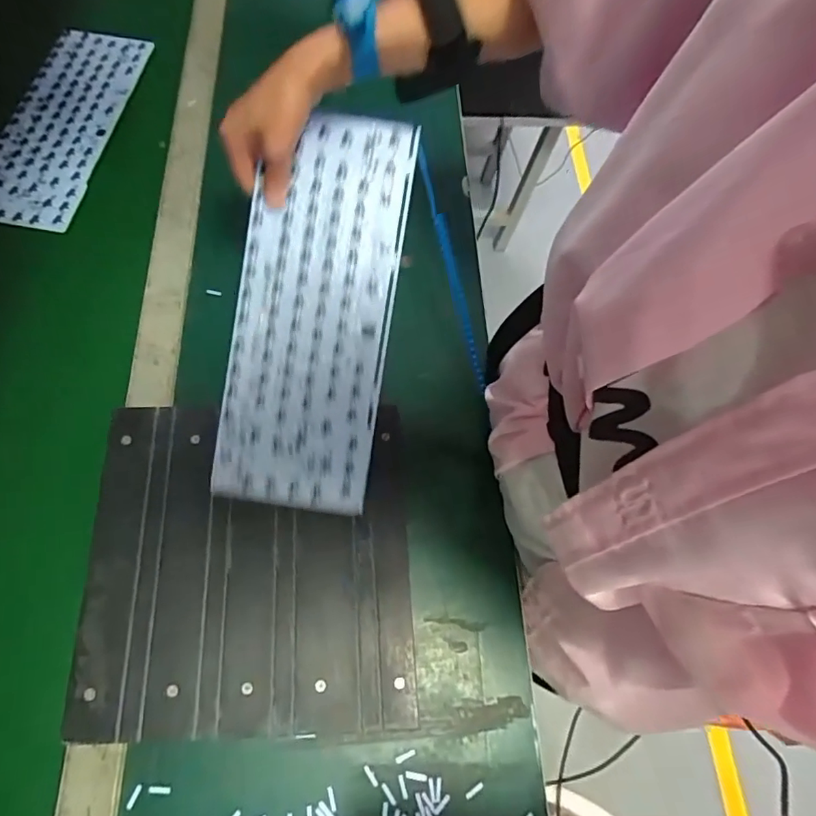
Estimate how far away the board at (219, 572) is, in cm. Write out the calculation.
Edge pixels: (86, 574), (409, 574)
Physical span ≈ 25.7 cm
Span in pixels = 409 − 86 = 323 px
Focal length ≈ 520 px
Depth = focal length × physical span ÷ span in pixels = 520 × 25.7 ÷ 323 = 41.4 cm
